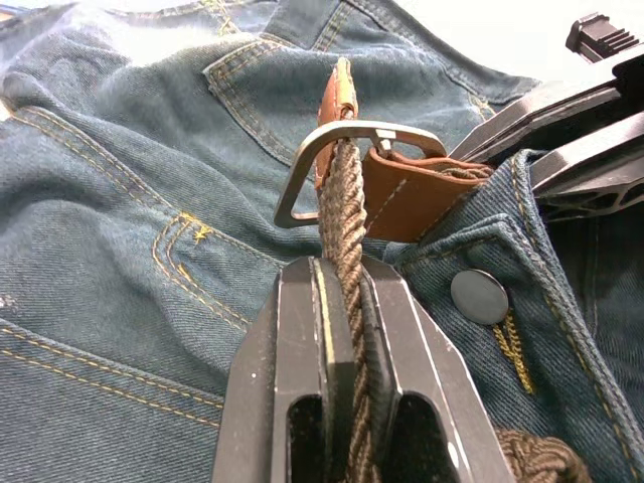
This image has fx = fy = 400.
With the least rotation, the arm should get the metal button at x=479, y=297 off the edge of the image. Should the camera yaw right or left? Left.
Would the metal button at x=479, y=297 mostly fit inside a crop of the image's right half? Yes.
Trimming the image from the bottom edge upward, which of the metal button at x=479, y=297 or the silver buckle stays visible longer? The silver buckle.
